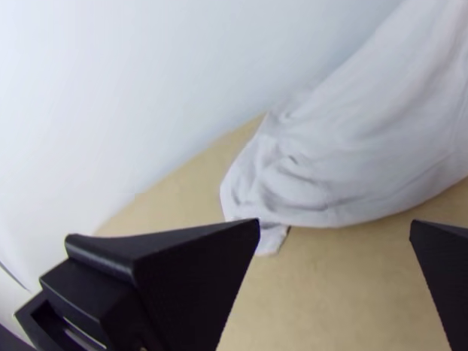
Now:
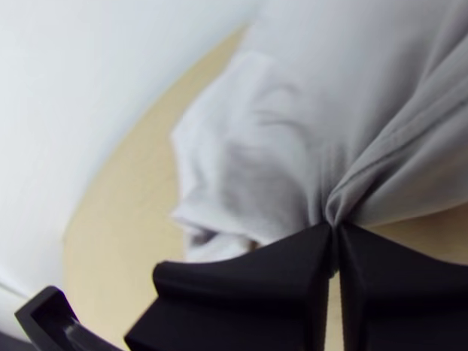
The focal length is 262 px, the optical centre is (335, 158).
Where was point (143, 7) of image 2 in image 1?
[198, 83]
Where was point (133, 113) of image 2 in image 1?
[176, 159]
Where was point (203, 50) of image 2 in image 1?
[235, 124]
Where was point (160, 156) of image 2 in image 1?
[203, 190]
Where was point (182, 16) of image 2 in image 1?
[224, 97]
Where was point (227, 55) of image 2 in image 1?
[255, 131]
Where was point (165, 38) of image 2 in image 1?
[210, 110]
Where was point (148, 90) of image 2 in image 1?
[191, 145]
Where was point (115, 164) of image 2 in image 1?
[157, 192]
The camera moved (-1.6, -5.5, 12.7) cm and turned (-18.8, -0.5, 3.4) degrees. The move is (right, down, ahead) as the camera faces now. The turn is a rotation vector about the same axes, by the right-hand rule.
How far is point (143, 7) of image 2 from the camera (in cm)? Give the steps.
In image 1: (198, 83)
Lens distortion: too large to triangulate
Depth ≈ 20.3 cm
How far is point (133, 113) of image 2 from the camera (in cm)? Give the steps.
In image 1: (176, 159)
Lens distortion: too large to triangulate
Depth ≈ 27.6 cm
